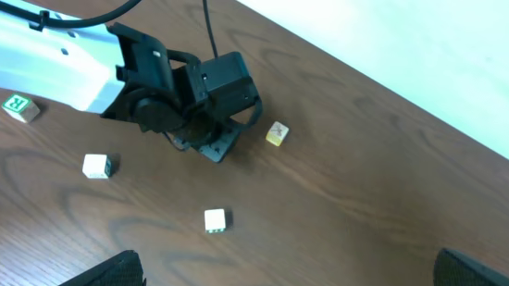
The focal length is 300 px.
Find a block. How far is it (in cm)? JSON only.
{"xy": [21, 108], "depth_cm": 47.2}
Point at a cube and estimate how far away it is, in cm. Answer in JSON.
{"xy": [279, 130], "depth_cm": 57.0}
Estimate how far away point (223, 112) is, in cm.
35.2
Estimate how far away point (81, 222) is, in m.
0.45
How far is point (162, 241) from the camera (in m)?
0.47
